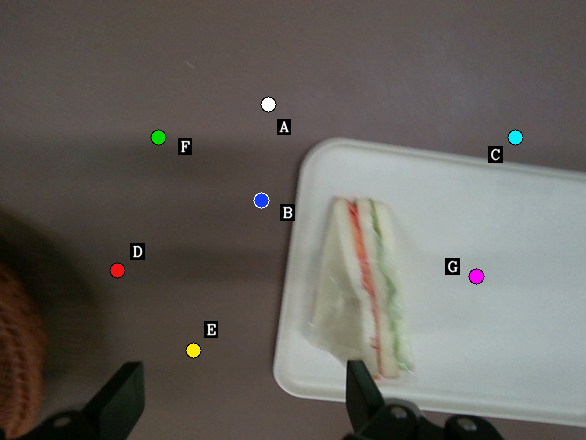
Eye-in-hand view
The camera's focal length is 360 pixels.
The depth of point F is 12.2in.
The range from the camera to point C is 12.3in.
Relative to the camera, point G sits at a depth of 13.7in.
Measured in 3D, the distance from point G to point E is 11.7in.
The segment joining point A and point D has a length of 8.4in.
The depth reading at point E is 14.6in.
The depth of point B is 12.9in.
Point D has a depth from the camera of 13.5in.
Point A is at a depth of 12.0in.
